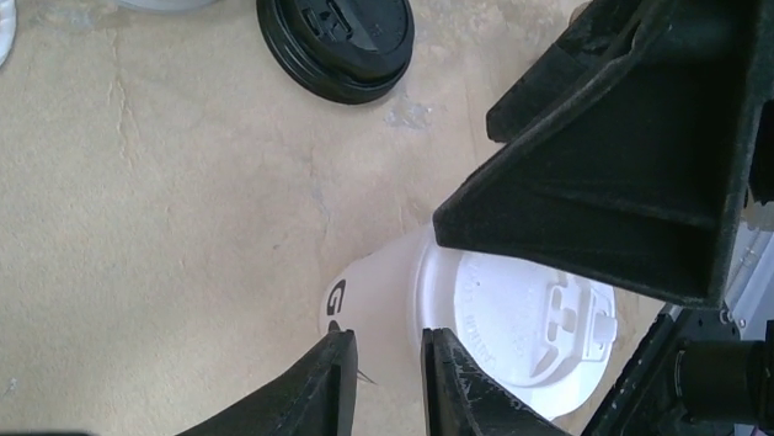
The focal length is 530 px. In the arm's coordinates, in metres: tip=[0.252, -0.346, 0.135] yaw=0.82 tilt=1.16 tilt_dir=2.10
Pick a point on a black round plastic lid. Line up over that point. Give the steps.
Black round plastic lid: pixel (336, 24)
Going straight down, the gripper lands at: (255, 357)
Gap right in the image ≈ 0.020 m
Gap up in the image ≈ 0.172 m
Image right, in the arm's axes = (cos(yaw), sin(yaw)) = (cos(0.82), sin(0.82)) = (0.682, 0.731)
Image up, in the arm's axes = (-sin(yaw), cos(yaw)) = (-0.731, 0.682)
Move = gap right × image right + gap up × image up = 0.020 × (0.682, 0.731) + 0.172 × (-0.731, 0.682) = (-0.112, 0.132) m
Goal = tip + move = (0.252, -0.346) + (-0.112, 0.132) = (0.140, -0.214) m
Length of the move = √((-0.112)² + 0.132²) = 0.173 m
Lined up already (within 0.02 m)? 0.173 ≥ 0.02, so no
